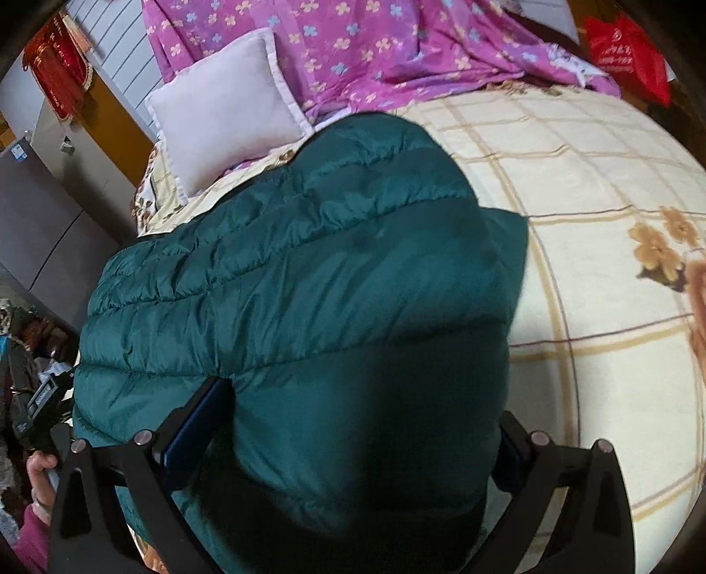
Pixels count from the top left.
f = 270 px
The distance between the lens and the point at column 542, row 165 is 17.1 centimetres.
distance from the point at column 274, row 379 to the point at column 301, row 494 is roughly 4.4 centimetres
The actual distance between the point at column 288, row 108 and the point at column 244, row 294 is close to 62.9 centimetres.
The point at column 245, row 141 appears at a camera distance of 55.0 centimetres.
